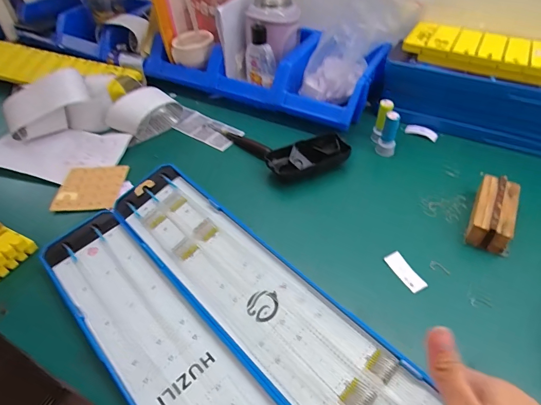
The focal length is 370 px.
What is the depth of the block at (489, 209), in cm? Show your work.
Opposite edges: (505, 176), (485, 250)
Physical size ~ 8.7 cm
Size in the image = sqrt((505 - 485)**2 + (250 - 176)**2) = 77 px
Depth = focal length * physical size / size in the image = 370 * 8.7 / 77 = 41.8 cm
